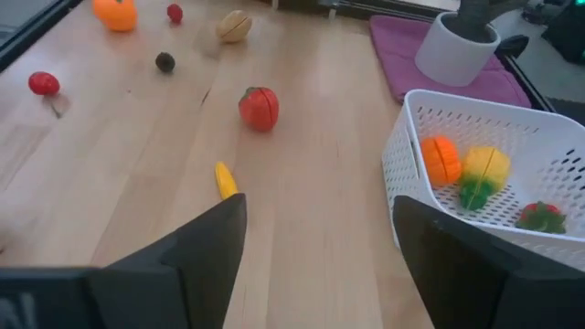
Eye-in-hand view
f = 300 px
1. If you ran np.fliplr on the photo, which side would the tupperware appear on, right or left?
Left.
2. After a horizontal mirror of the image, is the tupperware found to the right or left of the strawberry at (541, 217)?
Right.
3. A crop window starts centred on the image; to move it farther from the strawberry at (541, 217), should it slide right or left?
Left.
